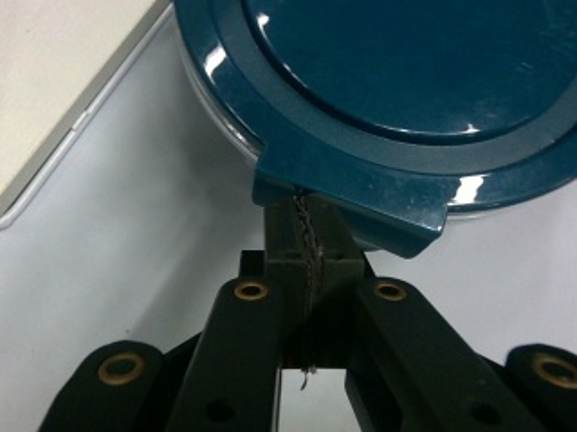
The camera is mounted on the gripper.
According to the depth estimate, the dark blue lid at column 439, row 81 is 10 centimeters from the camera.
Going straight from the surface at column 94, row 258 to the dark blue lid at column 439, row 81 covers 14 centimeters.
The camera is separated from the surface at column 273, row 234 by 8 centimeters.
